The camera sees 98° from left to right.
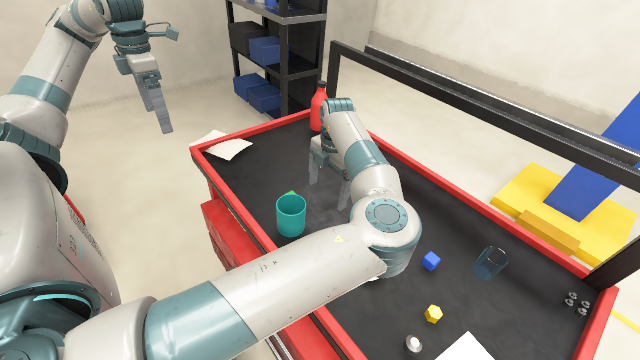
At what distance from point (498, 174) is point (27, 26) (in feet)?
13.992

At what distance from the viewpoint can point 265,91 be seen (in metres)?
2.959

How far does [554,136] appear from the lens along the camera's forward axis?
731mm

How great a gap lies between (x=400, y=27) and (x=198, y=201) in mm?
4161

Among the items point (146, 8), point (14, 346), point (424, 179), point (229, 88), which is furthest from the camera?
point (229, 88)

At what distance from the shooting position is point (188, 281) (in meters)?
1.599

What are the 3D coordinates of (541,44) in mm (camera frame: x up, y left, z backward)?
(1561, -2552, -3224)

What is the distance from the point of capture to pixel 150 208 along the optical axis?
6.460 feet

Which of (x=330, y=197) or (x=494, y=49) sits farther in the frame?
(x=494, y=49)

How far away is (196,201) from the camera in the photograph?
2.051m

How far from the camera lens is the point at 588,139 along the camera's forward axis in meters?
0.714

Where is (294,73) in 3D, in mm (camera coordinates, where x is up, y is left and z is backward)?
(947, 227, -2488)

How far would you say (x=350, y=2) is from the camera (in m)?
4.264

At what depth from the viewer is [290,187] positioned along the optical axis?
1.001 metres

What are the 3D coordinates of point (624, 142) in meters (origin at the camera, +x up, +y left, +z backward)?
(0.233, -1.889, -1.736)

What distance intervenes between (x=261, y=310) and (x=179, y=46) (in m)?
3.580

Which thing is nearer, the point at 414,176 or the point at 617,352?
the point at 414,176

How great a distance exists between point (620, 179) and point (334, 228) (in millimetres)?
746

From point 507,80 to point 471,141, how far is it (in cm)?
131.2

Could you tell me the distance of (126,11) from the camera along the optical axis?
0.548 meters

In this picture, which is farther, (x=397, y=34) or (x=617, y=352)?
(x=397, y=34)

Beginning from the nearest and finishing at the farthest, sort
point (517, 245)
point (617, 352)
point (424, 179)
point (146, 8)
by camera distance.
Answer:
1. point (517, 245)
2. point (424, 179)
3. point (617, 352)
4. point (146, 8)

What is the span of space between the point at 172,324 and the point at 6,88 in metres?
3.501
